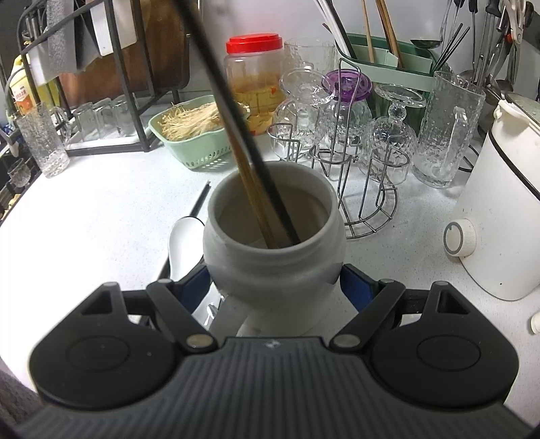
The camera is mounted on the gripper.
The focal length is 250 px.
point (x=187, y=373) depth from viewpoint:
44 mm
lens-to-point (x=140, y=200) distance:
308 mm
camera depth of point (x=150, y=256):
246 mm
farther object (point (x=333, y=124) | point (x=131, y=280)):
point (x=333, y=124)
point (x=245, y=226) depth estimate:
135 mm
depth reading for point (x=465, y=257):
207 mm
